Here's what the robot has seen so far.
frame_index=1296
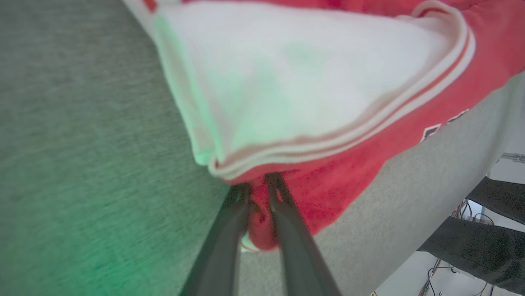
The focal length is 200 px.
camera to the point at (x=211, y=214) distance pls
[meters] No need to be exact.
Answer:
Roughly 0.08 meters from the viewpoint.
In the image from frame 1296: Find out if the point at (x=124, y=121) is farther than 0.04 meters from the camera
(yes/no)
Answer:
Yes
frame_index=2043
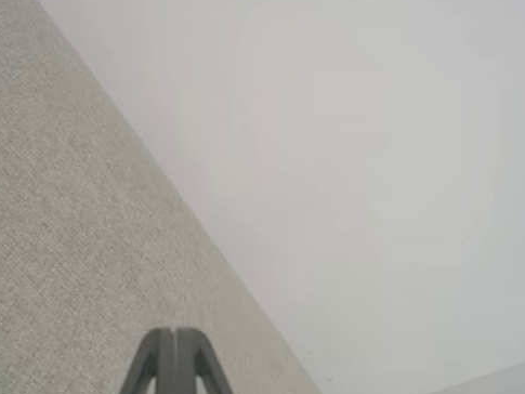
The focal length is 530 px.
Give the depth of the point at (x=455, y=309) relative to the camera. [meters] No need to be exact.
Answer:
Around 0.77 meters.
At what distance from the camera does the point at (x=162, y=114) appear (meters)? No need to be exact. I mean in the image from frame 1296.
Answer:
It's 0.07 meters away.
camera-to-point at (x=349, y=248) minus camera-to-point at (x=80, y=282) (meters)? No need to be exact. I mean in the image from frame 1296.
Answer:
0.07 meters behind.
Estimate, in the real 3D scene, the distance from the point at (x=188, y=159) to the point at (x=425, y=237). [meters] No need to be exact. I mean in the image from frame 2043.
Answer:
Approximately 0.32 meters.
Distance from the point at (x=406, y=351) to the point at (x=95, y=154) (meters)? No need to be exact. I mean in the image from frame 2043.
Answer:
Estimated: 0.63 meters.
